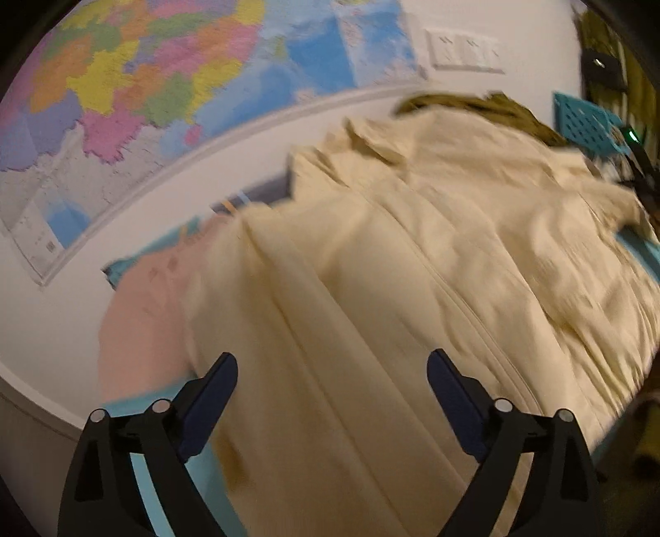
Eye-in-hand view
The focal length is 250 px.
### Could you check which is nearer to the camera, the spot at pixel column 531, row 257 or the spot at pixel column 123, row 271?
spot at pixel column 531, row 257

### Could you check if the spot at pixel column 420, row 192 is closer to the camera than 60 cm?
yes

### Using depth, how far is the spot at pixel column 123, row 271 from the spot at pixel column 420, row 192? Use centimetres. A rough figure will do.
55

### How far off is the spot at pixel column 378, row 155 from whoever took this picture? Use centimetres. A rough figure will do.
35

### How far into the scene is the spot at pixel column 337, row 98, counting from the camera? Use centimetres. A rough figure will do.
35

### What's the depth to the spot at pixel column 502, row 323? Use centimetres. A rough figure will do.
17

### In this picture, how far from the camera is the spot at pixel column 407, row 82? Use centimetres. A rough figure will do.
35

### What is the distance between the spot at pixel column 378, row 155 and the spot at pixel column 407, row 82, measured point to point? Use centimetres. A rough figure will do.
19

